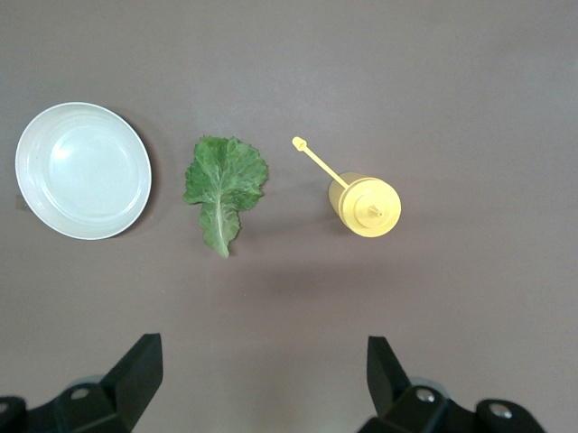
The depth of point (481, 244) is 53.6cm.
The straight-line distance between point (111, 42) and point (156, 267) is 33.7cm.
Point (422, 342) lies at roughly 56.6cm from the camera.
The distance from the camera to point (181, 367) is 58.2cm.
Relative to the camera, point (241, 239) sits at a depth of 54.3cm.
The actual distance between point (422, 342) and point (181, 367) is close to 40.1cm.
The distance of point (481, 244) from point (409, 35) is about 32.8cm.
